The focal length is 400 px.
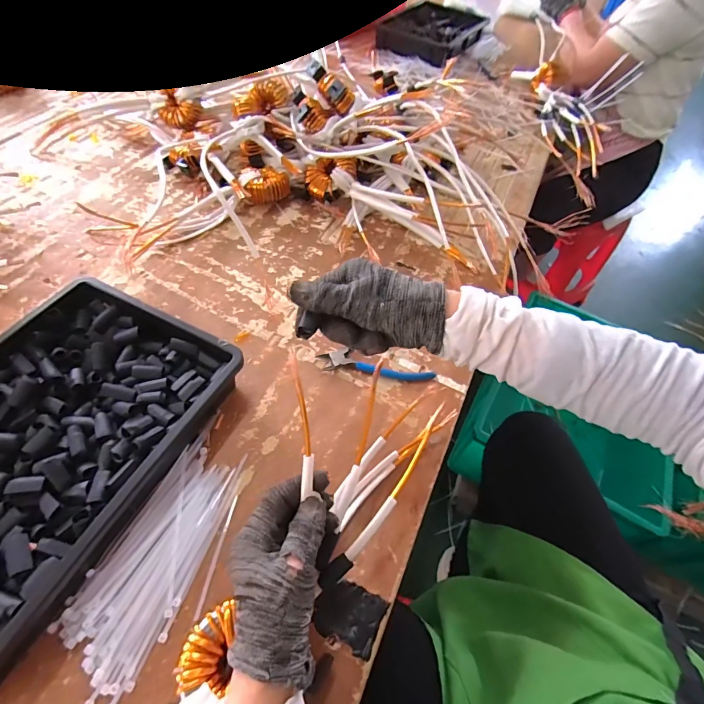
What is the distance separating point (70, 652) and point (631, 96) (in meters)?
1.542

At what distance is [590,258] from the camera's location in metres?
1.575

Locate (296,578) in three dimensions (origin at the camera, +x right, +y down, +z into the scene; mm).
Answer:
(-38, 154, 273)

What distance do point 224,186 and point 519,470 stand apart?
70.5 cm

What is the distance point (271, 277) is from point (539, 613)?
57.0 cm

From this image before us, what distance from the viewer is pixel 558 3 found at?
3.607ft

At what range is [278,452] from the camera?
1.486 ft

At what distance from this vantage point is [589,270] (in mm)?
1605

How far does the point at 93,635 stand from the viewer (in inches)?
13.16

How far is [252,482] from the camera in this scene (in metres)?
0.430

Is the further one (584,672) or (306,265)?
(306,265)

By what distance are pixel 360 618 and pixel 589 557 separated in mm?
433

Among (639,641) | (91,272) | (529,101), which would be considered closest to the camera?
(639,641)

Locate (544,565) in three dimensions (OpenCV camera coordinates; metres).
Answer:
(0.252, 0.281, 0.535)

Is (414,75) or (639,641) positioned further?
(414,75)

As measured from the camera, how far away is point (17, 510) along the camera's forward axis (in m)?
0.351

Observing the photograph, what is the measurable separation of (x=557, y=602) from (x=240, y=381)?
1.565ft

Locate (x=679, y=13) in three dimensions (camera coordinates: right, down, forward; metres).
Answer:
(0.771, -0.797, 0.934)

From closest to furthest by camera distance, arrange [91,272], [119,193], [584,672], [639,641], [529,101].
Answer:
[584,672]
[639,641]
[91,272]
[119,193]
[529,101]

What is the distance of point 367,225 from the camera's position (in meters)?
0.700

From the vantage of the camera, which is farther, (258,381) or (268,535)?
(258,381)

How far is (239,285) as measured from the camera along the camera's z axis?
59.0 centimetres

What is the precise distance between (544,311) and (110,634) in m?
0.447
